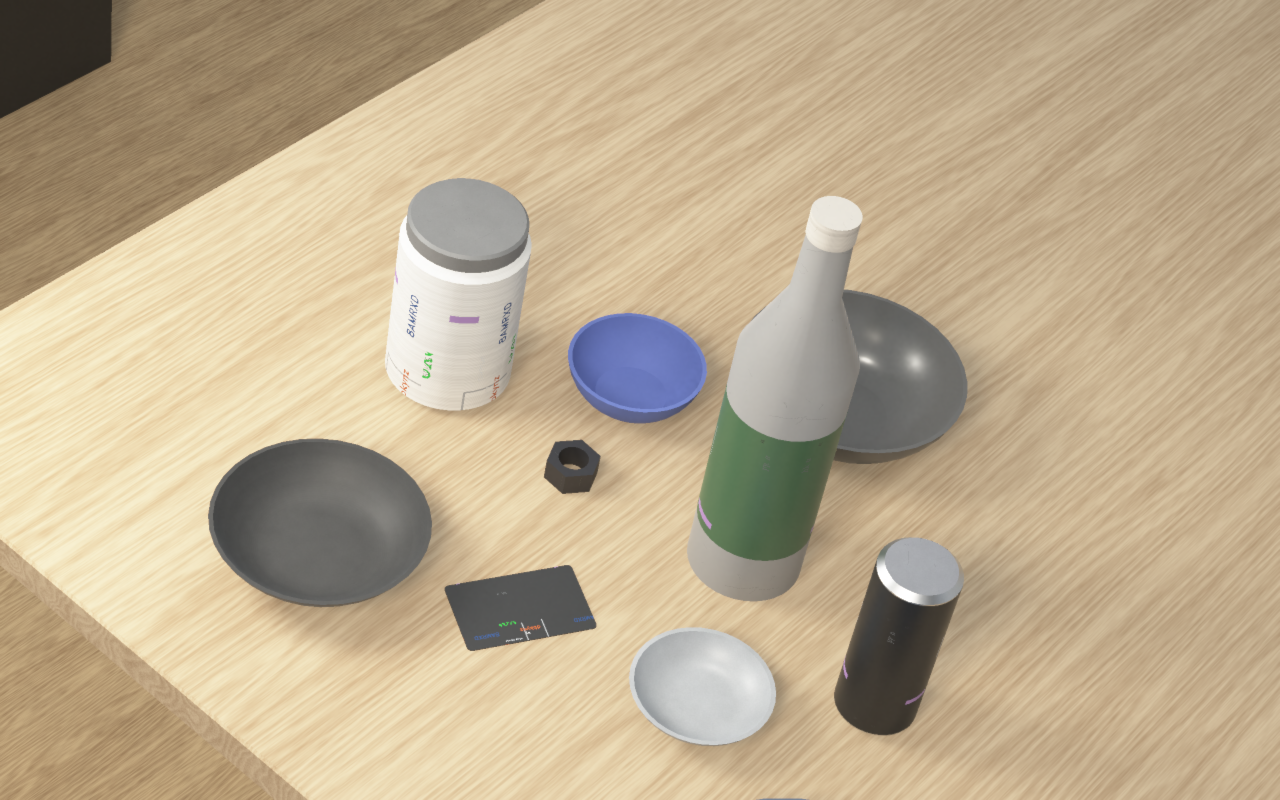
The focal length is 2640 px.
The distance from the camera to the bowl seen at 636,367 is 1.83 m.
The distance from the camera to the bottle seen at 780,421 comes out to 1.58 m.
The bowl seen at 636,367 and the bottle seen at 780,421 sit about 0.26 m from each other.
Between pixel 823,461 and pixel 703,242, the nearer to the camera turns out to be pixel 823,461.
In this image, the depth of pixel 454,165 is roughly 1.96 m.
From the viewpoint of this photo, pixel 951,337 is 1.91 m away.
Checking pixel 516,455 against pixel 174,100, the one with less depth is pixel 516,455.
